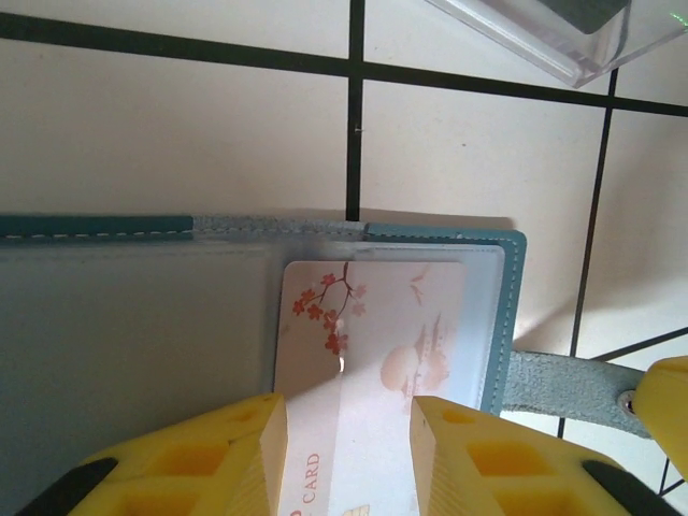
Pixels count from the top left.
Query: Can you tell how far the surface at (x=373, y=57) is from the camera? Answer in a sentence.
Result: The camera is separated from the surface at (x=373, y=57) by 10.0 cm.
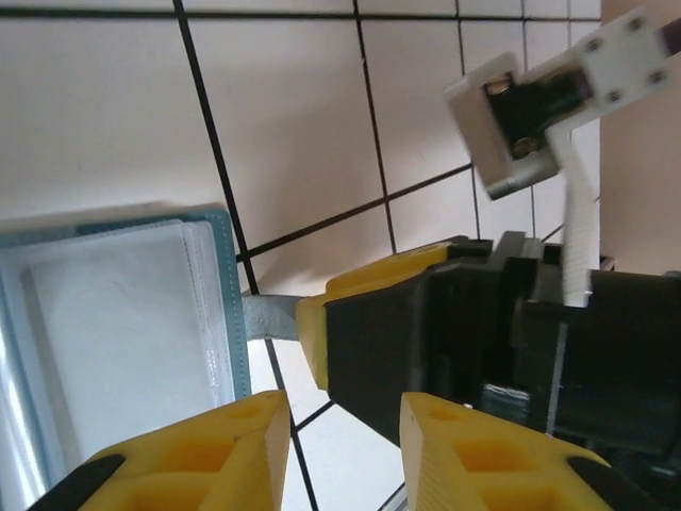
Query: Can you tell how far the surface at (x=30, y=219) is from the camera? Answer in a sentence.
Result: The camera is separated from the surface at (x=30, y=219) by 13.7 cm.
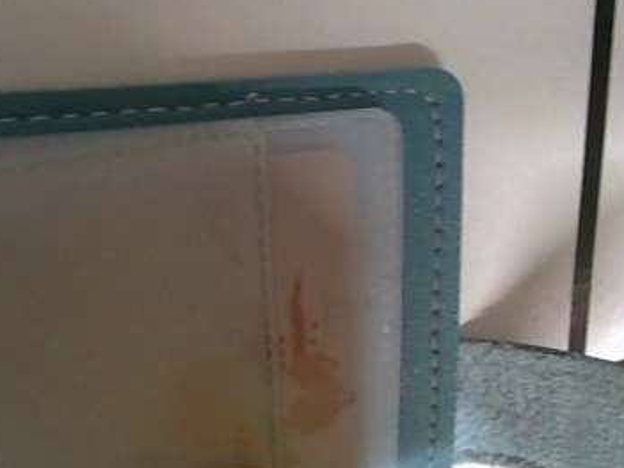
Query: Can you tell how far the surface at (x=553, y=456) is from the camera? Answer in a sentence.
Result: The camera is separated from the surface at (x=553, y=456) by 10.4 cm.
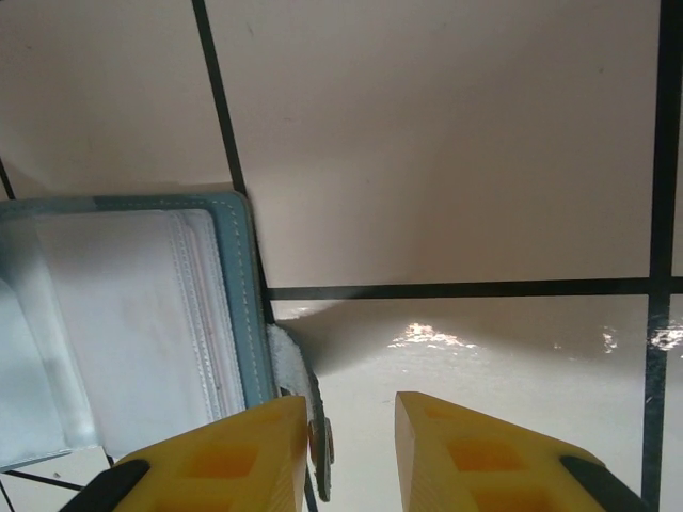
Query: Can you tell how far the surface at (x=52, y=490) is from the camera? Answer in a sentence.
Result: The camera is separated from the surface at (x=52, y=490) by 21.6 cm.
